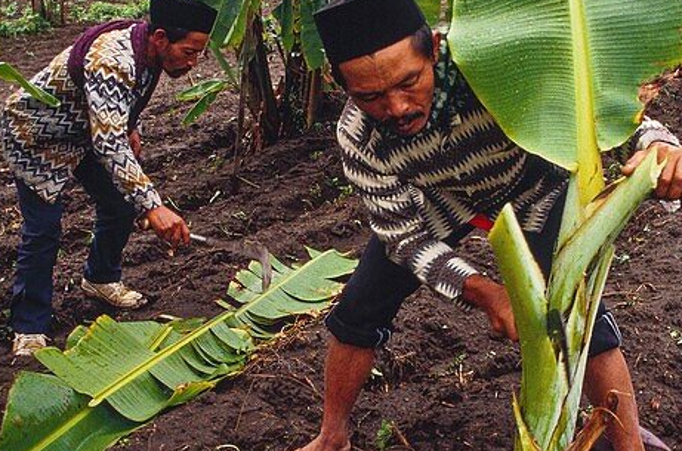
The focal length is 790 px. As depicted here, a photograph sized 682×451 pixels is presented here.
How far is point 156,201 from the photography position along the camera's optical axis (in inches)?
120

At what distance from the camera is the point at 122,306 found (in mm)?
3849

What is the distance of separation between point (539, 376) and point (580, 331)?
0.13 m

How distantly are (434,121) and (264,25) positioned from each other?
3.48m

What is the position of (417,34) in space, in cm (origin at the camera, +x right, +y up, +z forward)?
(19, 45, 185)

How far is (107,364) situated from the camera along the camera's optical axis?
81.1 inches

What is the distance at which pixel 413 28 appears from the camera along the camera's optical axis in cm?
184

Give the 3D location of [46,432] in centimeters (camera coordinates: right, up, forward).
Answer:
(-67, -48, 189)

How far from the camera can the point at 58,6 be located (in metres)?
15.5

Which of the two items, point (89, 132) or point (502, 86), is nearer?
point (502, 86)

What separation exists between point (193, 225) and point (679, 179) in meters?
3.57

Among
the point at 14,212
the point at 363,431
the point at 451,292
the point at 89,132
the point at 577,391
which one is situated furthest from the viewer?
the point at 14,212

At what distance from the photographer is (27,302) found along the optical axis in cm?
355

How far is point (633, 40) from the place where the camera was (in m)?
1.61

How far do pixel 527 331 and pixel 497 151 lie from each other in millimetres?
762

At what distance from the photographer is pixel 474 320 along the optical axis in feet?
10.9

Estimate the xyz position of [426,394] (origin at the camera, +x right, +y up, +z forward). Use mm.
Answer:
(319, -611, 2817)

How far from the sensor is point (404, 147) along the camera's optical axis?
7.03 ft

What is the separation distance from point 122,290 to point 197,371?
174cm

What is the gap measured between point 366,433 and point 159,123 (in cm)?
483

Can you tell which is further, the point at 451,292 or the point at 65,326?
the point at 65,326

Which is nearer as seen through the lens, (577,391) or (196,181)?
(577,391)

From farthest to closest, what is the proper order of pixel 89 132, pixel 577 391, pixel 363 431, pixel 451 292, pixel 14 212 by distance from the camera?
pixel 14 212, pixel 89 132, pixel 363 431, pixel 451 292, pixel 577 391
